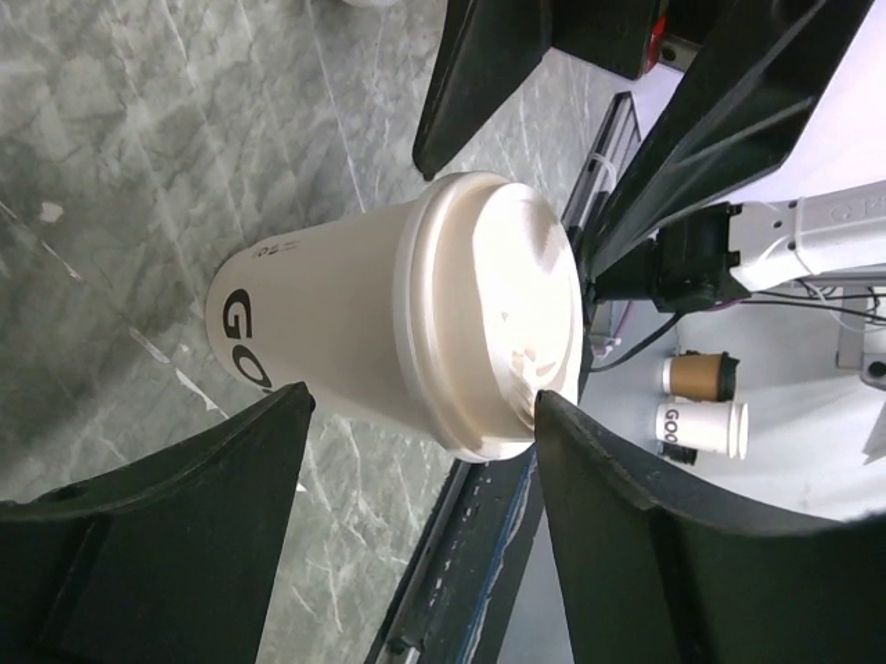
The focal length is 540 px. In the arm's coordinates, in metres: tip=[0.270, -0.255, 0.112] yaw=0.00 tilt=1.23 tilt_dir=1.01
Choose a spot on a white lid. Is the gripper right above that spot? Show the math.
White lid: at (487, 324)
Going straight down, the gripper lands at: (419, 399)
Gap right in the image ≈ 0.001 m
Gap up in the image ≈ 0.020 m
Image right, in the arm's axes = (cos(yaw), sin(yaw)) = (cos(0.00), sin(0.00)) = (1.000, 0.000)
Image up, in the arm's axes = (-sin(yaw), cos(yaw)) = (0.000, 1.000)
Move = gap right × image right + gap up × image up = 0.001 × (1.000, 0.000) + 0.020 × (0.000, 1.000) = (0.001, 0.020) m
New position = tip + move = (0.270, -0.255) + (0.001, 0.020) = (0.271, -0.235) m
Length of the move = √(0.001² + 0.020²) = 0.02002 m
Lined up (within 0.02 m)? 0.02002 ≥ 0.02, so no
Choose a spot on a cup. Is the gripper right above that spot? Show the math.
Cup: at (425, 314)
Going straight down, the gripper lands at: (419, 399)
Gap right in the image ≈ -0.010 m
Gap up in the image ≈ 0.022 m
Image right, in the arm's axes = (cos(yaw), sin(yaw)) = (cos(0.00), sin(0.00)) = (1.000, 0.000)
Image up, in the arm's axes = (-sin(yaw), cos(yaw)) = (0.000, 1.000)
Move = gap right × image right + gap up × image up = -0.010 × (1.000, 0.000) + 0.022 × (0.000, 1.000) = (-0.010, 0.022) m
New position = tip + move = (0.270, -0.255) + (-0.010, 0.022) = (0.260, -0.233) m
Length of the move = √((-0.010)² + 0.022²) = 0.024 m
Lined up (within 0.02 m)? 0.024 ≥ 0.02, so no
